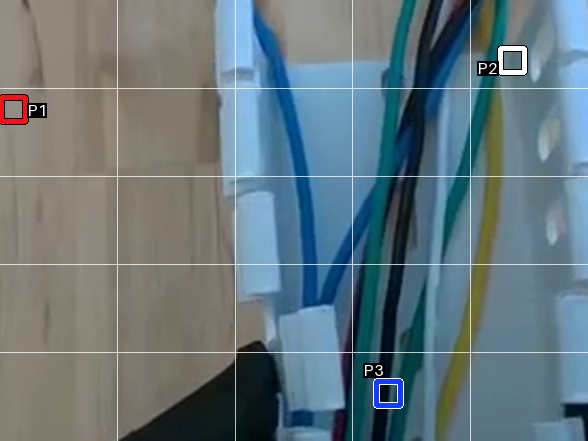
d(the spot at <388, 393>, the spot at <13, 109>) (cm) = 7.8
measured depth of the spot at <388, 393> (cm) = 10.8
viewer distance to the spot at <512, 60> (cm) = 11.5
